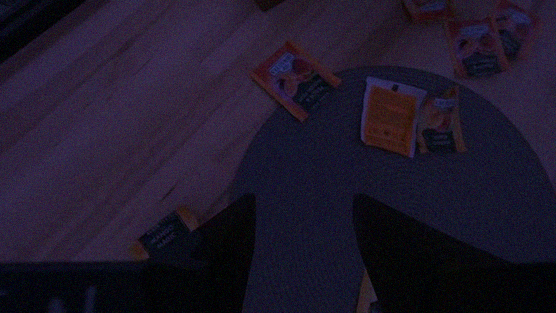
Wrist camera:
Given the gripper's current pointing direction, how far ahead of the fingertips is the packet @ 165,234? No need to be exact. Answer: About 12 cm along the axis.
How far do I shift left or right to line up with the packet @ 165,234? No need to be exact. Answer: 11 cm left, approximately.
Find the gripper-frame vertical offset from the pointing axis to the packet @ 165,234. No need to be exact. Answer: 9 cm down relative to the gripper axis.
